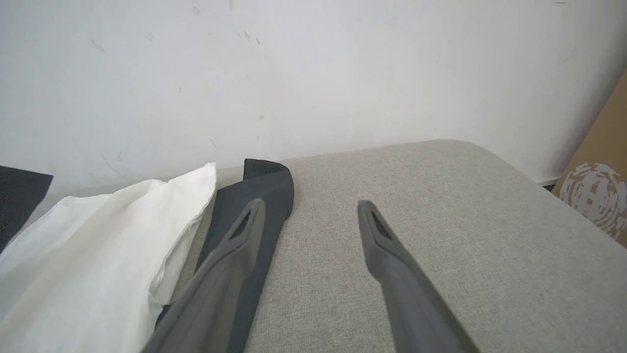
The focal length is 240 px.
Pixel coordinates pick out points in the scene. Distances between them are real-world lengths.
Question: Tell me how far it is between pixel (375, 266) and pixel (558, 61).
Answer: My estimate is 82 cm.

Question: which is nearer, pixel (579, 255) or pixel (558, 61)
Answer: Pixel (579, 255) is closer.

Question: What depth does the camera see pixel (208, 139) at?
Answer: The depth is 57 cm.

